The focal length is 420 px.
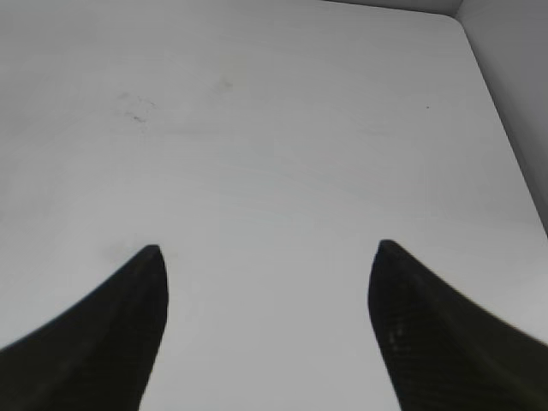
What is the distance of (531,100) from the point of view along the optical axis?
1.572 feet

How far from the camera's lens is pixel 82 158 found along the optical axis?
0.399 meters

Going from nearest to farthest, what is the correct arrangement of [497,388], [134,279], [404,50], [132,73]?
[497,388], [134,279], [132,73], [404,50]

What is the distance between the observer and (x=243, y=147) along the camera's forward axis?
0.426 meters

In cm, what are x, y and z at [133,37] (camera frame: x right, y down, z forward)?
(-17.5, -18.8, 52.0)

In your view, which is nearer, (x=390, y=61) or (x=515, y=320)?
(x=515, y=320)

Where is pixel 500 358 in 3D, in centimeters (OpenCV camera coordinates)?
(3.6, 2.7, 6.8)

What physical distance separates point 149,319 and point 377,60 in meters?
0.501

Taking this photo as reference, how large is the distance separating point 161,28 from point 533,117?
17.89 inches

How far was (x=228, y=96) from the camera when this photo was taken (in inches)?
18.51

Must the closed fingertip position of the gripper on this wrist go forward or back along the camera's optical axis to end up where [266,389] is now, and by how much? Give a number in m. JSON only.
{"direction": "forward", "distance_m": 0.171}

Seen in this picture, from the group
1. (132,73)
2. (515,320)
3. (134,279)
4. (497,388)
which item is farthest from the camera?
(132,73)

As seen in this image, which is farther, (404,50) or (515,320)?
(404,50)

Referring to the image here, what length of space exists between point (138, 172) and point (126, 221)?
0.179ft

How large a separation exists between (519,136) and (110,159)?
1.469 ft

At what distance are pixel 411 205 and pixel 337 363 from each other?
0.548ft

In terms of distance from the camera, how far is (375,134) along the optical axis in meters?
0.455

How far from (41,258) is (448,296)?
0.330 m

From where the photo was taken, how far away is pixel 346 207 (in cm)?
39.2

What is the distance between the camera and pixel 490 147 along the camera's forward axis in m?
0.456

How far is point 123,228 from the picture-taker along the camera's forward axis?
0.357 metres

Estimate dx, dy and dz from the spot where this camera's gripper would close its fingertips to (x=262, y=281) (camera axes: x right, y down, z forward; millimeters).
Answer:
(-10, 49, 219)

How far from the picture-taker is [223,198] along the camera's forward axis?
0.386 m

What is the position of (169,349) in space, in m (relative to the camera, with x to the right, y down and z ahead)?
(-0.075, 0.114, 0.301)

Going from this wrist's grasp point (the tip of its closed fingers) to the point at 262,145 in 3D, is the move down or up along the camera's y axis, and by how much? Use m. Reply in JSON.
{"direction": "up", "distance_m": 0.071}

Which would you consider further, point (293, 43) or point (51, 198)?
point (293, 43)

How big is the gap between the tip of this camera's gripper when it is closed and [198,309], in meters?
0.218
